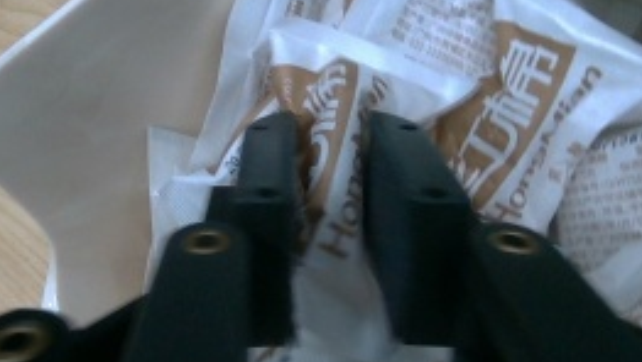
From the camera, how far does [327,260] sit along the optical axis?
0.294ft

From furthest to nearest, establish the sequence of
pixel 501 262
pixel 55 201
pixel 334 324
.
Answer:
pixel 55 201 → pixel 334 324 → pixel 501 262

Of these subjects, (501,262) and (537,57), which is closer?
(501,262)

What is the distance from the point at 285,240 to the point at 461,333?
0.027m

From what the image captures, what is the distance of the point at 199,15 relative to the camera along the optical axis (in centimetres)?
10.8

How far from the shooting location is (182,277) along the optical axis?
64 millimetres

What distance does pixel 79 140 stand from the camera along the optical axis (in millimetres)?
105

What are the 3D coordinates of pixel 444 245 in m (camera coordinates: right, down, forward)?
(0.017, 0.009, 0.076)

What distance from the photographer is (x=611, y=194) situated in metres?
0.114

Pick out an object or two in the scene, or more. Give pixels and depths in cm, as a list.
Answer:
- brown-printed packet [314,84]: 9.4 cm

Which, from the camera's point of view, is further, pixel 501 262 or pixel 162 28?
pixel 162 28

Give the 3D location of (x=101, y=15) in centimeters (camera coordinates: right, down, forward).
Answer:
(-4.0, -3.0, 9.2)

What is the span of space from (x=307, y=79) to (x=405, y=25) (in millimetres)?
37

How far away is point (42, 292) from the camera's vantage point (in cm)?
17.9

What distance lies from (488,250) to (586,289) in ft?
0.038

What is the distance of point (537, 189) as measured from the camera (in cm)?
11.4

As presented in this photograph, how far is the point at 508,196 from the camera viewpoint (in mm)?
113

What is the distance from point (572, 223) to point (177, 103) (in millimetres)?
90
